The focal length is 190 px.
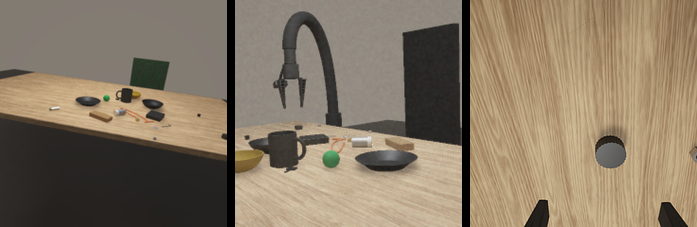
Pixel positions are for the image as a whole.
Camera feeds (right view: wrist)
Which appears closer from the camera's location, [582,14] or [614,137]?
[582,14]

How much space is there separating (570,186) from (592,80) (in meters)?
0.139

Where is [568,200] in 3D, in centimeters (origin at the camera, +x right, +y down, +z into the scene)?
(-2.0, 11.5, 25.0)

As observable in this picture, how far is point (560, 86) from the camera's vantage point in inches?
7.52

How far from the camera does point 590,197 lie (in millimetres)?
247

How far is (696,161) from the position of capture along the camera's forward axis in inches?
8.24

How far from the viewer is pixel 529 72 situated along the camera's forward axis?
18.7 centimetres

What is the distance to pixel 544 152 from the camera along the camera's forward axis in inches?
8.75

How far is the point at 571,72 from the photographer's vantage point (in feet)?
0.607

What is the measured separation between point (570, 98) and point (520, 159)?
0.324 ft

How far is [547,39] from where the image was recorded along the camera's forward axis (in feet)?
0.572

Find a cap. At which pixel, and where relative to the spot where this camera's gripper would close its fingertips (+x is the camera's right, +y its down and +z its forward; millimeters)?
[610,152], offset (15, -23, 75)

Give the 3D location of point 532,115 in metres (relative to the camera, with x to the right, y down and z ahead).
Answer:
(-0.055, 0.002, 0.205)

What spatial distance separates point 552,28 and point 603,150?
12.9 cm

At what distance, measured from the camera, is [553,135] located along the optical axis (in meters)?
0.213

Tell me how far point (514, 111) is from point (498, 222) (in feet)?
0.581

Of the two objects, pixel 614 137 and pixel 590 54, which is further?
pixel 614 137
